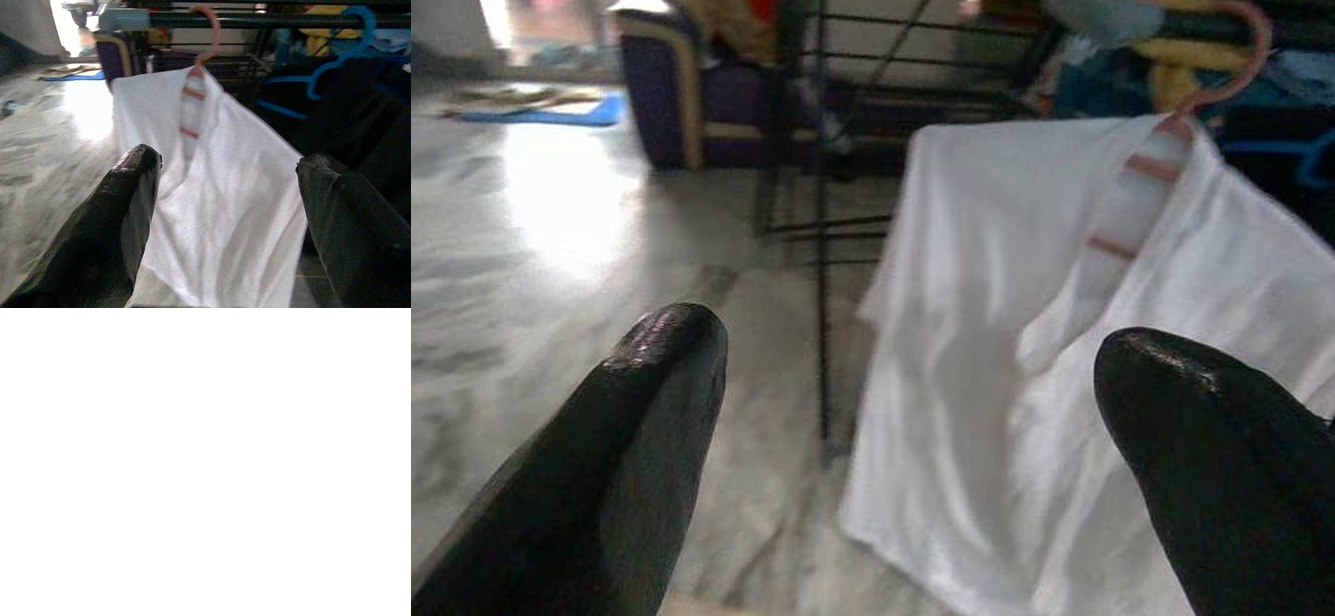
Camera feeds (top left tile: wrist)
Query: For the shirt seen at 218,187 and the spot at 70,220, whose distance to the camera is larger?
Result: the shirt seen at 218,187
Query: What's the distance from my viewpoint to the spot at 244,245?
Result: 47.2 cm
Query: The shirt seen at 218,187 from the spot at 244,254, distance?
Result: 14.2 cm
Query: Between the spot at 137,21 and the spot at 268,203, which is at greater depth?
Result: the spot at 268,203
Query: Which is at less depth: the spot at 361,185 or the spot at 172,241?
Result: the spot at 361,185
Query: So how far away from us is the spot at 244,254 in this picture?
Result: 48.0 cm
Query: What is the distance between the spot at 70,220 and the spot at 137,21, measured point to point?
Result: 29.5 cm
